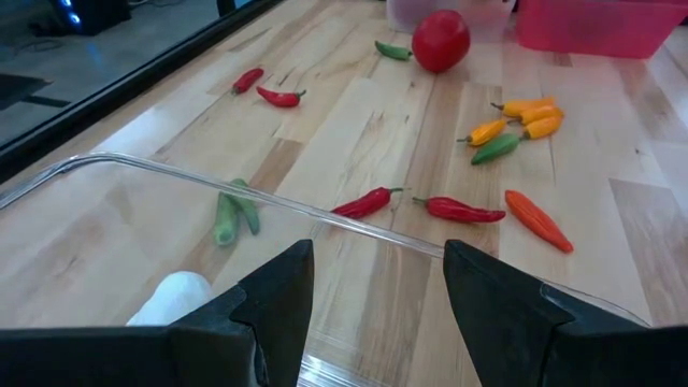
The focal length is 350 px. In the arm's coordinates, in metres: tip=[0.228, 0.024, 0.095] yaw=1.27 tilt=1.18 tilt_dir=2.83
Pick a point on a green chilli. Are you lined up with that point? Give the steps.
Green chilli: at (502, 144)
Where the gripper would land, going straight down: (363, 383)
Gap right in the image ≈ 0.129 m
Gap up in the image ≈ 0.194 m
Image right, in the arm's axes = (cos(yaw), sin(yaw)) = (cos(1.27), sin(1.27)) = (0.296, 0.955)
Image up, in the arm's axes = (-sin(yaw), cos(yaw)) = (-0.955, 0.296)
Move = gap right × image right + gap up × image up = 0.129 × (0.296, 0.955) + 0.194 × (-0.955, 0.296) = (-0.147, 0.181) m
Goal = tip + move = (0.228, 0.024) + (-0.147, 0.181) = (0.081, 0.205) m
Distance to move = √((-0.147)² + 0.181²) = 0.233 m
Lined up (within 0.02 m)? 0.233 ≥ 0.02, so no
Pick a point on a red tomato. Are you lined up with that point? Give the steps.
Red tomato: at (441, 43)
Where the gripper would land, going straight down: (363, 383)
Gap right in the image ≈ 0.099 m
Gap up in the image ≈ 0.354 m
Image right, in the arm's axes = (cos(yaw), sin(yaw)) = (cos(1.27), sin(1.27)) = (0.296, 0.955)
Image up, in the arm's axes = (-sin(yaw), cos(yaw)) = (-0.955, 0.296)
Move = gap right × image right + gap up × image up = 0.099 × (0.296, 0.955) + 0.354 × (-0.955, 0.296) = (-0.309, 0.199) m
Goal = tip + move = (0.228, 0.024) + (-0.309, 0.199) = (-0.081, 0.223) m
Distance to move = √((-0.309)² + 0.199²) = 0.368 m
Lined up (within 0.02 m)? 0.368 ≥ 0.02, so no
